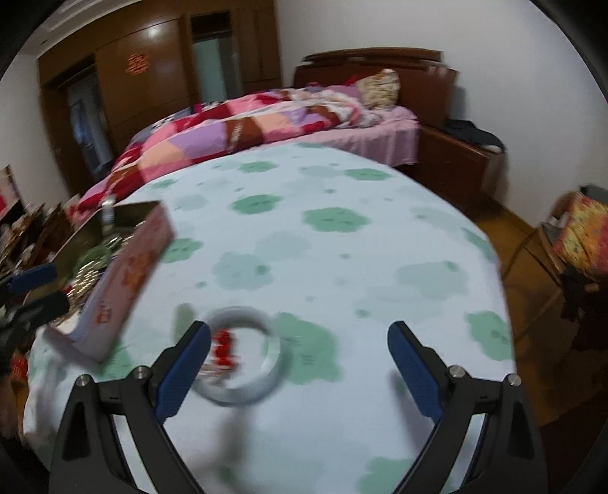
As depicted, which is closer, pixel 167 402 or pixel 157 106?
pixel 167 402

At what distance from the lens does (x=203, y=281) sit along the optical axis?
0.675ft

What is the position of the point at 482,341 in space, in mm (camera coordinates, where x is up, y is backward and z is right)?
(-59, -120, 134)

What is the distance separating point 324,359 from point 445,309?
98 millimetres

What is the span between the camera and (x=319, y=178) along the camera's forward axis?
31.9 centimetres

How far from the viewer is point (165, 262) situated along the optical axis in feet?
0.754

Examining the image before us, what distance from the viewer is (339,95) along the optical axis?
118.6 cm

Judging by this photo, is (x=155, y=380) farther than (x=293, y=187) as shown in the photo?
No

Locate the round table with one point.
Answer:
(342, 247)

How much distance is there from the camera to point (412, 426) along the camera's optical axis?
9.5 centimetres

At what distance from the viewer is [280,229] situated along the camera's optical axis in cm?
24.8

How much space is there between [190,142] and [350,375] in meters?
1.000

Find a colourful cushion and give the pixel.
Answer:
(581, 236)

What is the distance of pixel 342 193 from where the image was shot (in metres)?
0.285

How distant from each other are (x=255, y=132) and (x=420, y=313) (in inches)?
39.63

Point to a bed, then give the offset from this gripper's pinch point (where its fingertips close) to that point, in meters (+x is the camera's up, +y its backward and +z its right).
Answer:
(266, 122), offset (0.683, -0.827, -0.142)

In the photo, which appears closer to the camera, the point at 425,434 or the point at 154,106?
the point at 425,434

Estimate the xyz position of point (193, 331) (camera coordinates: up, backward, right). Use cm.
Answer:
(-3.4, -9.8, -4.8)

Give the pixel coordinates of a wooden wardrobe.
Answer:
(144, 84)

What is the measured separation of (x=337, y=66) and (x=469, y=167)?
62.76 inches

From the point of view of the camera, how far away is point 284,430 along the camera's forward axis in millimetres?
107

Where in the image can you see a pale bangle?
[270, 365]
